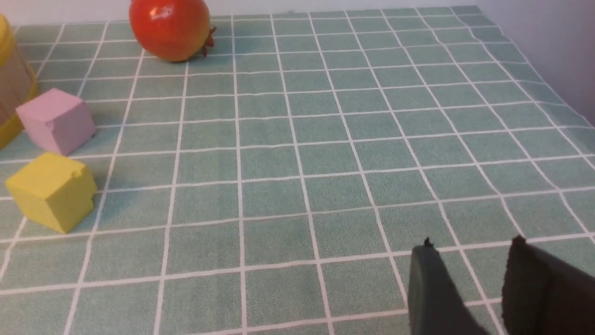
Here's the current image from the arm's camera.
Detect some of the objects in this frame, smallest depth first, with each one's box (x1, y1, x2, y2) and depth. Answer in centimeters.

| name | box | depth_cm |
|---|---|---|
| yellow cube | [6, 152, 97, 234] | 26.3 |
| pink cube | [16, 88, 96, 156] | 31.9 |
| yellow wooden container | [0, 14, 40, 150] | 35.4 |
| red pomegranate | [129, 0, 216, 62] | 40.1 |

